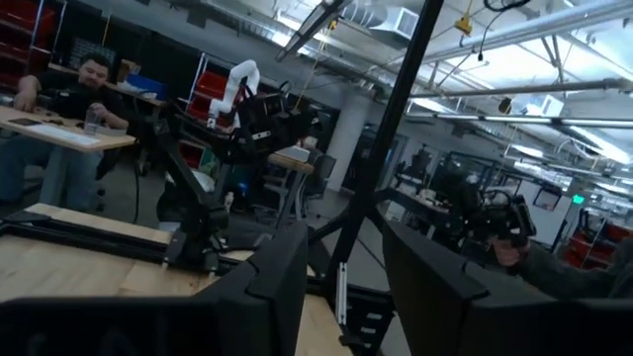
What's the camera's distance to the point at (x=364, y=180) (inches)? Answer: 33.3 in or so.
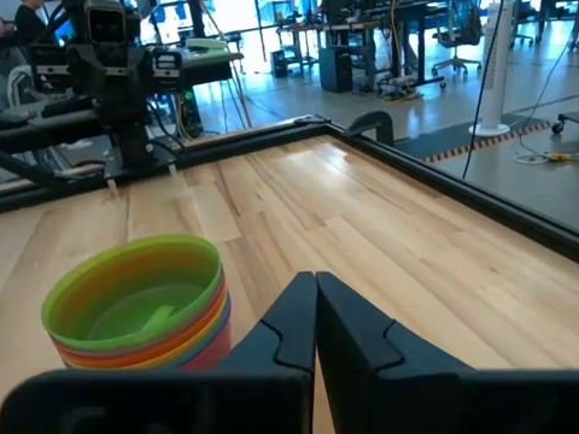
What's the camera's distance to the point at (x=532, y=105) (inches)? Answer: 141.0 in or so.
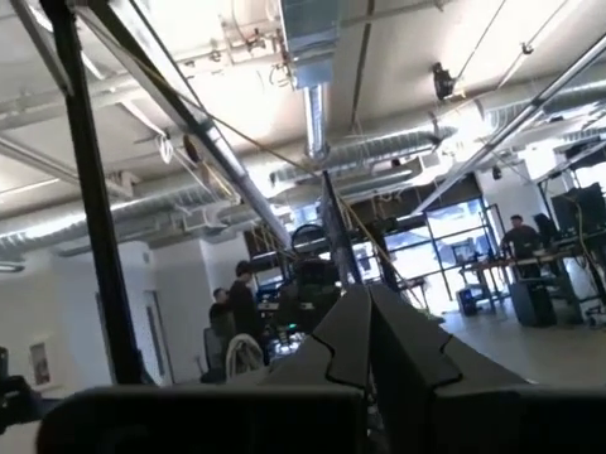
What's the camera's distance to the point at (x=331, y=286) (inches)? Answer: 25.9 in or so.
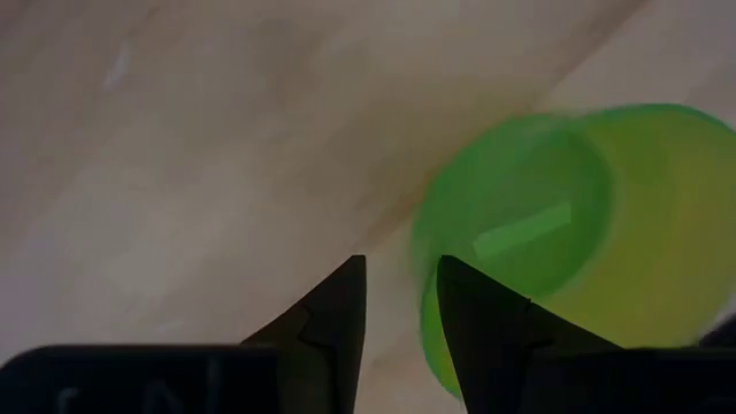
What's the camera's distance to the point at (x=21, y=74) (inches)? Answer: 4.2 in or so.
